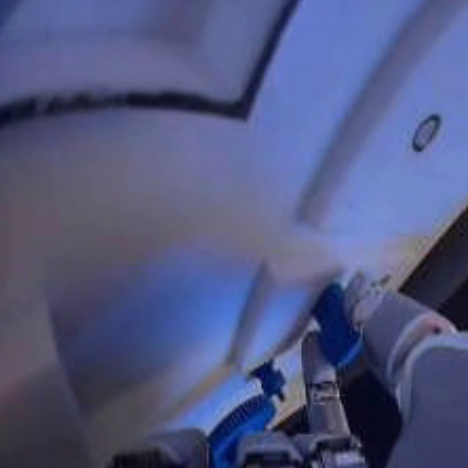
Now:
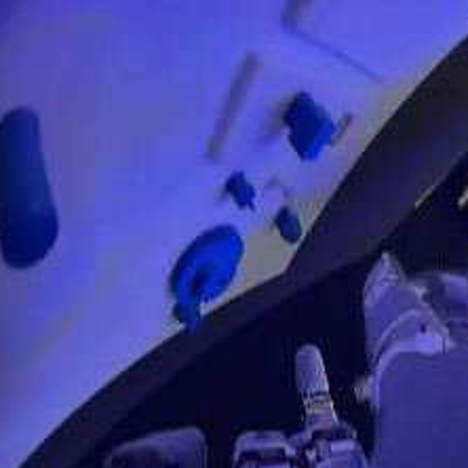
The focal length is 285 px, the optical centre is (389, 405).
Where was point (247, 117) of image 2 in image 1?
[267, 326]
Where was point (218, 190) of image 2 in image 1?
[243, 381]
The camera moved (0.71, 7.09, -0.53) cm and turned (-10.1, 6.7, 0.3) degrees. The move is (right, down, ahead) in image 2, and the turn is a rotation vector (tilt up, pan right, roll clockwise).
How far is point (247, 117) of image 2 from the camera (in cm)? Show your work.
Match in image 1: (267, 326)
Lens distortion: too large to triangulate
Depth ~ 10.4 cm
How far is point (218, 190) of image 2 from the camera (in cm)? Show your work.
Match in image 1: (243, 381)
Lens distortion: too large to triangulate
Depth ~ 13.8 cm
